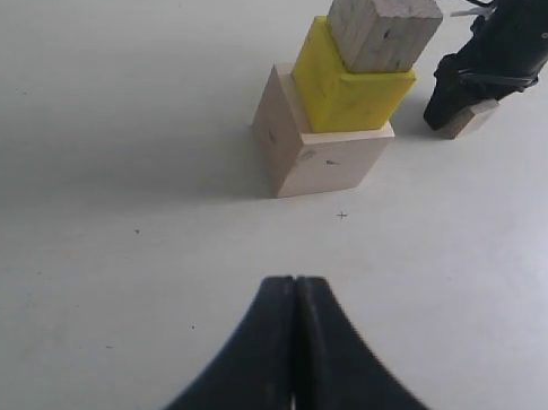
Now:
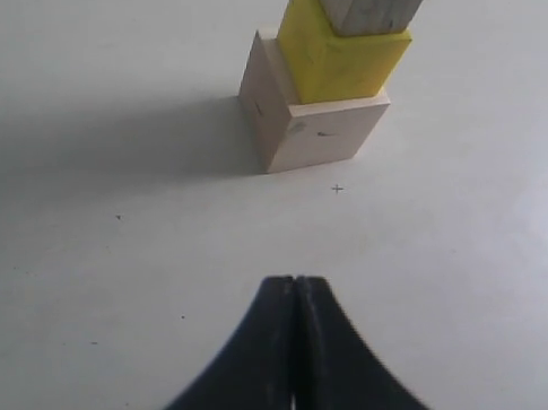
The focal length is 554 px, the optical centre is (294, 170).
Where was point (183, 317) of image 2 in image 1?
[193, 328]
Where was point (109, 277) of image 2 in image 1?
[125, 286]
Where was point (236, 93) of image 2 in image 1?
[250, 122]
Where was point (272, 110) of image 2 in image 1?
[285, 138]
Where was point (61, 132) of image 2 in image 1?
[87, 150]
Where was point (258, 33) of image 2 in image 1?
[274, 68]
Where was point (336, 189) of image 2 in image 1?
[340, 215]
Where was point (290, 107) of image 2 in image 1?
[303, 136]
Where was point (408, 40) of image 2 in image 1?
[412, 79]
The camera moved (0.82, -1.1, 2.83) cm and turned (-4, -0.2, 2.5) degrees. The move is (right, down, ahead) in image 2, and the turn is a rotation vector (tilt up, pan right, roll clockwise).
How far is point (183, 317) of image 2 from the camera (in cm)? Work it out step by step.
Match in image 1: (193, 328)
Lens distortion: small
Corrected for the turn = (193, 328) rotated by (4, 0.2, -2.5) degrees = (203, 291)
Parallax in y = 291 − 317 = -26 px
Pixels from centre = 291 − 170 = 121 px
Depth = (focal length × move down − pixels from centre × move ahead) / parallax = (554 × (-1.1) − 121 × 2.83) / (-26) = (-609.4 − 342.43) / (-26) = -951.83 / (-26) = 36.6 cm
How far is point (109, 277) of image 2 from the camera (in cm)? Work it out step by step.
Match in image 1: (125, 286)
Lens distortion: small
Corrected for the turn = (125, 286) rotated by (4, 0.2, -2.5) degrees = (134, 253)
Parallax in x = 134 − 109 = 25 px
Pixels from centre = 134 − 294 = -160 px
Depth = (focal length × move right − pixels from centre × move ahead) / parallax = (554 × 0.82 − (-160) × 2.83) / 25 = (454.28 − (-452.8)) / 25 = 907.08 / 25 = 36.3 cm
